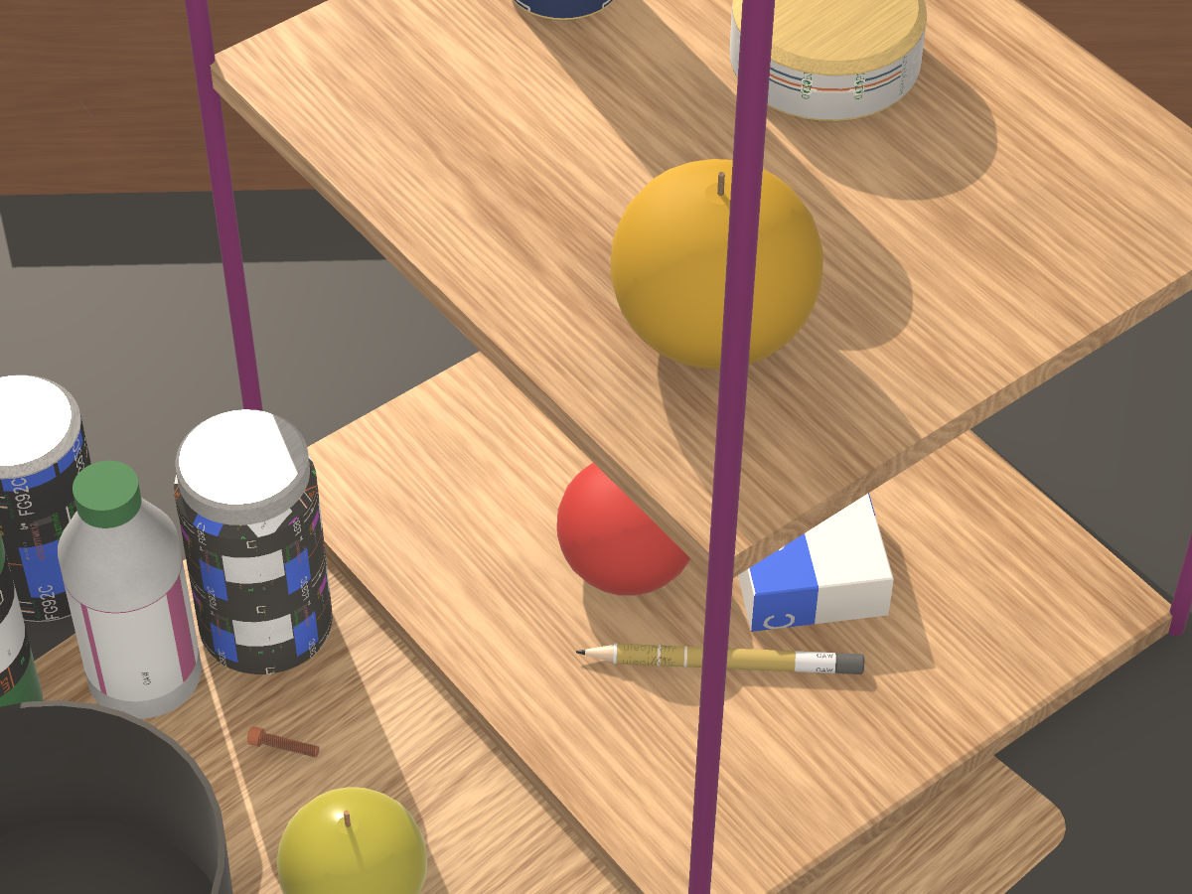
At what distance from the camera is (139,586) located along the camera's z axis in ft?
4.077

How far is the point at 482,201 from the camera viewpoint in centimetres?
112.9

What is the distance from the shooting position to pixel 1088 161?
3.763 ft

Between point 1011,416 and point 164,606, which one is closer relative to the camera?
point 164,606

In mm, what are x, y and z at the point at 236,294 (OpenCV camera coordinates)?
(-175, -74, 1295)

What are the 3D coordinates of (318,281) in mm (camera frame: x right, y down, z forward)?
(-158, -94, 1515)

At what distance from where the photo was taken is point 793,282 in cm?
102.2

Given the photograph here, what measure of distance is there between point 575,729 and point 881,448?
12.48 inches

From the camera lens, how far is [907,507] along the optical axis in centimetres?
139.1

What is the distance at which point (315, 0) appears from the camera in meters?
1.530

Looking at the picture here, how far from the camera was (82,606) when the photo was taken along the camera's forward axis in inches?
49.46

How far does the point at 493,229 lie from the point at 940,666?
35.9 cm

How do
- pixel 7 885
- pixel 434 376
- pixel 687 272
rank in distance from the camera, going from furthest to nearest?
pixel 434 376 > pixel 7 885 > pixel 687 272

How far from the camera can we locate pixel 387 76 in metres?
1.180

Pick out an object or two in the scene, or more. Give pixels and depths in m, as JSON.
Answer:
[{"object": "bottle", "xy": [128, 595], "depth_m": 1.244}, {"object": "bolt", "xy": [280, 742], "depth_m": 1.301}]

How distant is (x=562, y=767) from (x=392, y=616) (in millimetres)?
125

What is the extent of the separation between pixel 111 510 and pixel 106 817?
15.8 cm

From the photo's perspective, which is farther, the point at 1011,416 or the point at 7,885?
the point at 1011,416
